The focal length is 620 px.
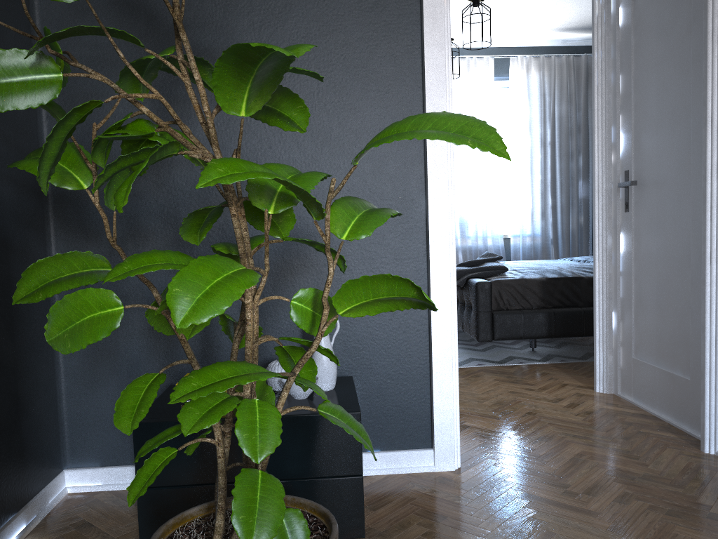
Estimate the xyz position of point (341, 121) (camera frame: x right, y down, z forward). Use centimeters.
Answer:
(-6, -57, 226)

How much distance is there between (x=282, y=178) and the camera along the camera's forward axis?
3.31 feet

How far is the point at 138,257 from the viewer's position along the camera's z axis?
122cm

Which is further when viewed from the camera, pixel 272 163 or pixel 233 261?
pixel 272 163

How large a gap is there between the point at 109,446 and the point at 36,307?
0.58m

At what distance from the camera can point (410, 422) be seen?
2.36m

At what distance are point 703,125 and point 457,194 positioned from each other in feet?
14.8

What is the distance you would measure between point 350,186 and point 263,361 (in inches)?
28.4

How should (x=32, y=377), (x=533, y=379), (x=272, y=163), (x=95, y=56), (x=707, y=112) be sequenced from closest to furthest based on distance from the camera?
(x=272, y=163) → (x=32, y=377) → (x=95, y=56) → (x=707, y=112) → (x=533, y=379)

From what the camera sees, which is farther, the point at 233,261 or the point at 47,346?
the point at 47,346

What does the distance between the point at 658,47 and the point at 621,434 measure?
1.74 meters

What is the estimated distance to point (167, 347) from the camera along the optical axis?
2276 mm

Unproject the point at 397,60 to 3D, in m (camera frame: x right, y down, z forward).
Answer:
(0.14, -0.80, 2.26)

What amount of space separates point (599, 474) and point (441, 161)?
50.2 inches

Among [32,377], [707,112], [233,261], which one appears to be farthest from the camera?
[707,112]

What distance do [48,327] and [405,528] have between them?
1.25 meters

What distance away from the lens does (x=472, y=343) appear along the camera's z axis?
16.2ft

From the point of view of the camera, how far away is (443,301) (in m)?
2.29

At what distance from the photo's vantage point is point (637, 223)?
121 inches

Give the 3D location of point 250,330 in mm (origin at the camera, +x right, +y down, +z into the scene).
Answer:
(-206, 98, 1183)

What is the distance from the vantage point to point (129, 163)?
1.14m

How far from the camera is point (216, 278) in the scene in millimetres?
1032
